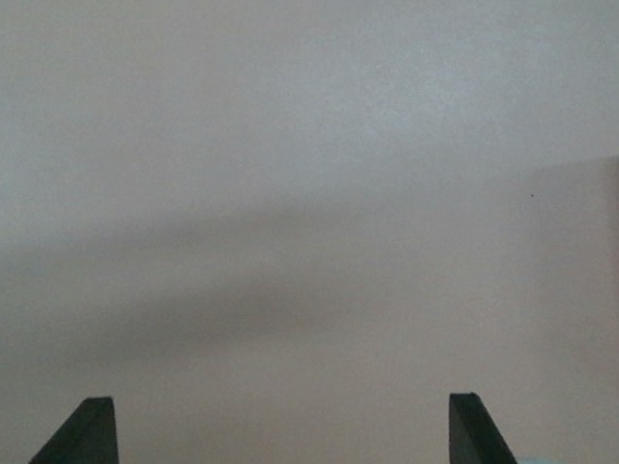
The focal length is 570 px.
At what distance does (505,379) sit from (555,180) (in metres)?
0.209

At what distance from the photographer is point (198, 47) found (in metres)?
0.544

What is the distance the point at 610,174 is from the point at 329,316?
0.314m

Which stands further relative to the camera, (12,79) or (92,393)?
(92,393)

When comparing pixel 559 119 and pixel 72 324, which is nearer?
pixel 559 119

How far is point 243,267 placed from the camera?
1.889 ft

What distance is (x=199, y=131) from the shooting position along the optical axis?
556mm

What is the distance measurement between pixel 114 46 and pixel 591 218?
1.648 feet

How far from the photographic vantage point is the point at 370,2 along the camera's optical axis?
0.532m

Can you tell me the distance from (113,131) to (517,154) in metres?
0.400

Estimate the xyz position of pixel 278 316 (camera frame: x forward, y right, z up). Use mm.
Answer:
(583, -31, -85)

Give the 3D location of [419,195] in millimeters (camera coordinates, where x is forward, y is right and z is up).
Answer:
(560, 109, 37)

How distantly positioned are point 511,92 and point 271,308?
0.320m

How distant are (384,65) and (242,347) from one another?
0.317 metres

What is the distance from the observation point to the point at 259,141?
0.556m

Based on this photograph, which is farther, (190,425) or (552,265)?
(190,425)

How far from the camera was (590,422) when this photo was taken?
0.590m

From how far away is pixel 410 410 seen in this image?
0.593 metres

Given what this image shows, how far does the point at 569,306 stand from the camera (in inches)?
22.53

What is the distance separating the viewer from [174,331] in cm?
58.8

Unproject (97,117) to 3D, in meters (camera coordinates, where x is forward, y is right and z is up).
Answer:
(0.558, -0.210, 0.113)
